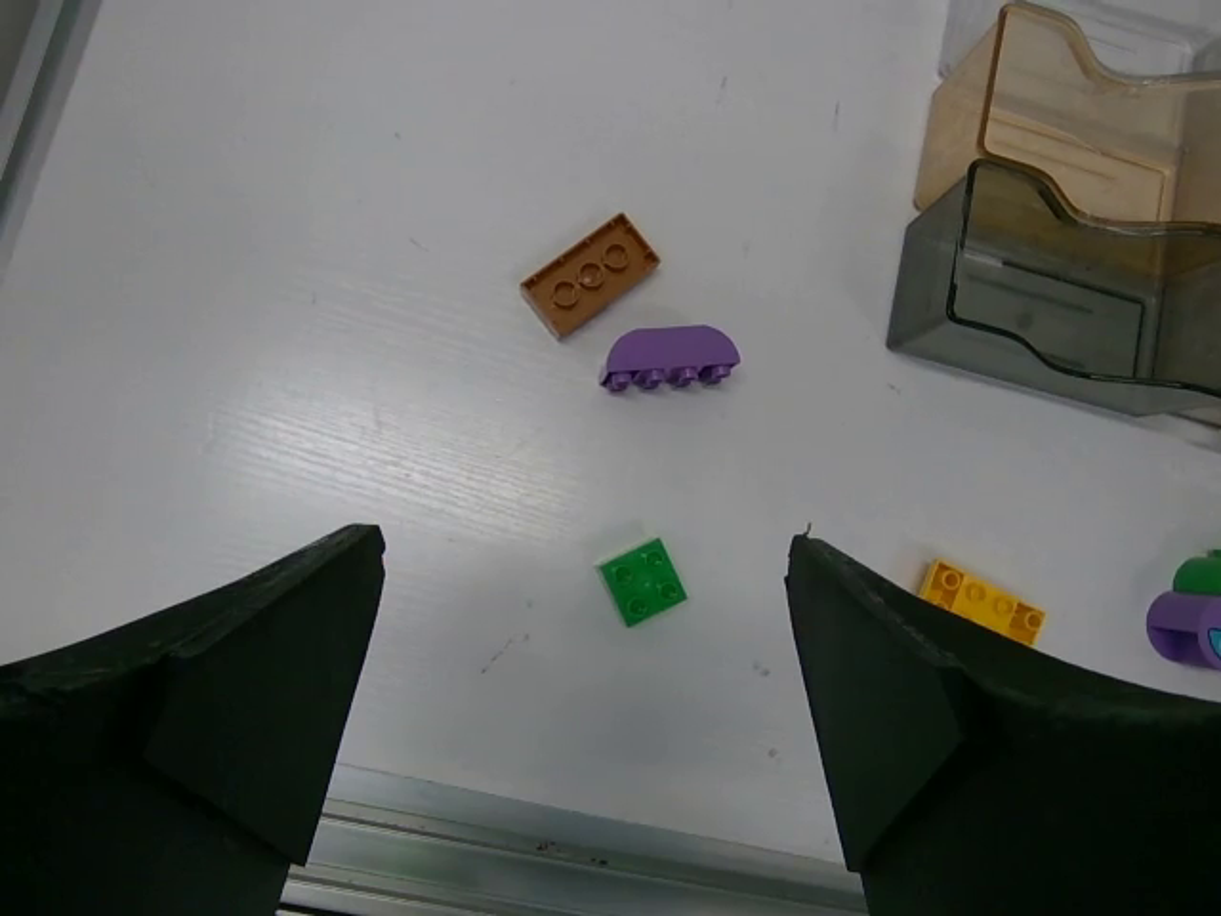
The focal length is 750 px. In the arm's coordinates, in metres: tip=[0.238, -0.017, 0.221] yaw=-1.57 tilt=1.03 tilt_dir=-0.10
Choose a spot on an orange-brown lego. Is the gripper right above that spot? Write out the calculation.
Orange-brown lego: at (613, 258)
Spot straight below the gripper: (530, 561)
Gap right in the picture ≈ 0.037 m
Gap up in the picture ≈ 0.148 m
Picture right, in the arm's axes = (cos(yaw), sin(yaw)) = (cos(-1.57), sin(-1.57)) = (0.001, -1.000)
Picture up, in the arm's axes = (-sin(yaw), cos(yaw)) = (1.000, 0.001)
Move = gap right · picture right + gap up · picture up = 0.037 · (0.001, -1.000) + 0.148 · (1.000, 0.001) = (0.148, -0.037) m
Goal = tip + move = (0.238, -0.017) + (0.148, -0.037) = (0.386, -0.054) m
Length of the move = √(0.148² + (-0.037)²) = 0.153 m
Lined up (within 0.02 m)? 0.153 ≥ 0.02, so no
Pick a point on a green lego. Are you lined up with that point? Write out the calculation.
Green lego: at (641, 581)
Spot straight below the gripper: (530, 561)
Gap right in the picture ≈ 0.050 m
Gap up in the picture ≈ -0.009 m
Picture right, in the arm's axes = (cos(yaw), sin(yaw)) = (cos(-1.57), sin(-1.57)) = (0.001, -1.000)
Picture up, in the arm's axes = (-sin(yaw), cos(yaw)) = (1.000, 0.001)
Move = gap right · picture right + gap up · picture up = 0.050 · (0.001, -1.000) + (-0.009) · (1.000, 0.001) = (-0.009, -0.050) m
Goal = tip + move = (0.238, -0.017) + (-0.009, -0.050) = (0.229, -0.067) m
Length of the move = √((-0.009)² + (-0.050)²) = 0.051 m
Lined up (within 0.02 m)? 0.051 ≥ 0.02, so no
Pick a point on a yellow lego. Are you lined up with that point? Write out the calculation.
Yellow lego: at (951, 590)
Spot straight below the gripper: (530, 561)
Gap right in the picture ≈ 0.205 m
Gap up in the picture ≈ -0.014 m
Picture right, in the arm's axes = (cos(yaw), sin(yaw)) = (cos(-1.57), sin(-1.57)) = (0.001, -1.000)
Picture up, in the arm's axes = (-sin(yaw), cos(yaw)) = (1.000, 0.001)
Move = gap right · picture right + gap up · picture up = 0.205 · (0.001, -1.000) + (-0.014) · (1.000, 0.001) = (-0.014, -0.205) m
Goal = tip + move = (0.238, -0.017) + (-0.014, -0.205) = (0.224, -0.222) m
Length of the move = √((-0.014)² + (-0.205)²) = 0.205 m
Lined up (within 0.02 m)? 0.205 ≥ 0.02, so no
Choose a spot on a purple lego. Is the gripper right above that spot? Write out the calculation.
Purple lego: at (645, 357)
Spot straight below the gripper: (530, 561)
Gap right in the picture ≈ 0.049 m
Gap up in the picture ≈ 0.092 m
Picture right, in the arm's axes = (cos(yaw), sin(yaw)) = (cos(-1.57), sin(-1.57)) = (0.001, -1.000)
Picture up, in the arm's axes = (-sin(yaw), cos(yaw)) = (1.000, 0.001)
Move = gap right · picture right + gap up · picture up = 0.049 · (0.001, -1.000) + 0.092 · (1.000, 0.001) = (0.092, -0.049) m
Goal = tip + move = (0.238, -0.017) + (0.092, -0.049) = (0.330, -0.066) m
Length of the move = √(0.092² + (-0.049)²) = 0.104 m
Lined up (within 0.02 m)? 0.104 ≥ 0.02, so no
